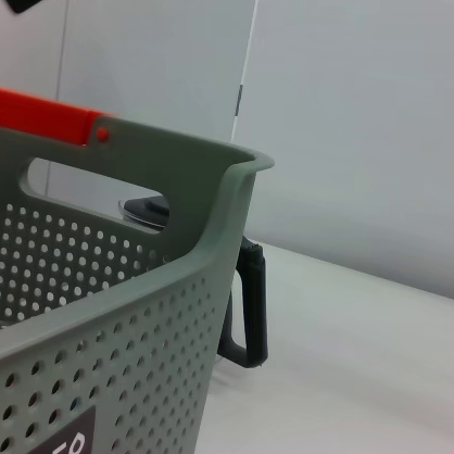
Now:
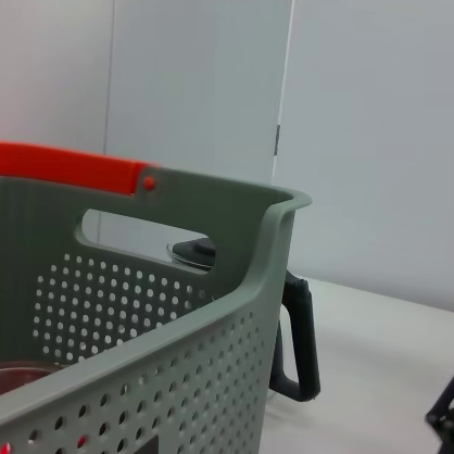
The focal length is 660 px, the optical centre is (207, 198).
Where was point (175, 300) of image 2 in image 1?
[124, 259]
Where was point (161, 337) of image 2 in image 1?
[104, 302]
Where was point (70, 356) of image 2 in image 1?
[8, 312]
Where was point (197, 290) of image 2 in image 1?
[147, 250]
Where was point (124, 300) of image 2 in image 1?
[69, 256]
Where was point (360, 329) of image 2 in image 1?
[309, 296]
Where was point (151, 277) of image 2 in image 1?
[100, 234]
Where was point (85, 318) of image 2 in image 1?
[26, 273]
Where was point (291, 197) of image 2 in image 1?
[253, 158]
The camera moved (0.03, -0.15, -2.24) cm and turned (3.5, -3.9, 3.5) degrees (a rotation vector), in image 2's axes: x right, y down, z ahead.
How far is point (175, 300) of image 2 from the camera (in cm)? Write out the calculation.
Same point in image 1: (124, 259)
Lens distortion: small
Without the rotation = (124, 259) rotated by (-3.5, 3.9, -3.5) degrees = (174, 303)
Disparity in y = 303 − 300 = 3 px, too small to triangulate
Depth by eye ≈ 43.0 cm
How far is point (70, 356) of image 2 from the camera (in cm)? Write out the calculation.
Same point in image 1: (8, 312)
Lens distortion: small
Without the rotation = (8, 312) rotated by (-3.5, 3.9, -3.5) degrees = (62, 362)
Disparity in x = 62 − 70 = -8 px, too small to triangulate
Depth by eye ≈ 47.3 cm
